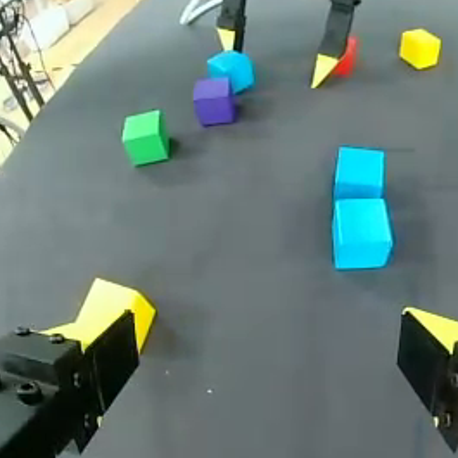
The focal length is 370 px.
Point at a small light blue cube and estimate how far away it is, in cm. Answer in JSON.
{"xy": [360, 220], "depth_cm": 19.9}
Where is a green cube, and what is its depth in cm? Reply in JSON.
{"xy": [144, 130], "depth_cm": 26.5}
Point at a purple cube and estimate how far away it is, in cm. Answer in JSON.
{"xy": [213, 102], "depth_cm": 29.0}
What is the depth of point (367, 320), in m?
0.190
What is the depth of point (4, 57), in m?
1.128
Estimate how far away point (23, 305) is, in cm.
20.1
